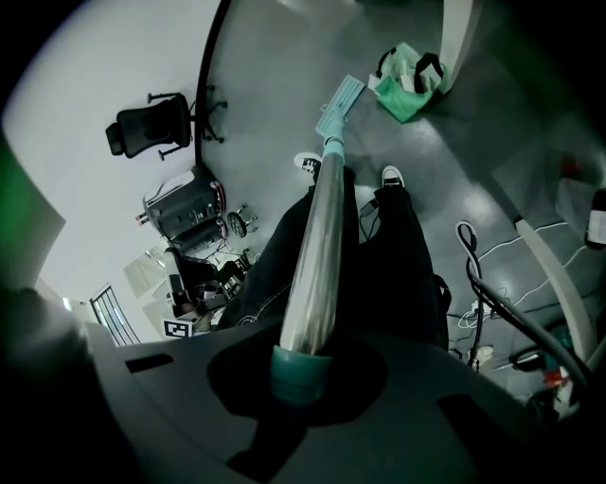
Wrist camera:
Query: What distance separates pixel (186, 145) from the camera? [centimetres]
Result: Roughly 94.7 centimetres from the viewpoint.
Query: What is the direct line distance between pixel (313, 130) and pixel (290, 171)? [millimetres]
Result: roughly 348 millimetres
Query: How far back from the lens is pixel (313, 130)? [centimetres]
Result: About 73.6 centimetres.
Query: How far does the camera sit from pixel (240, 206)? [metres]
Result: Around 1.741 metres.
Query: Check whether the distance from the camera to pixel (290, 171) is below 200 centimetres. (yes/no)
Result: Yes.
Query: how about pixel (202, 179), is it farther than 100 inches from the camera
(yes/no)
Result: No.
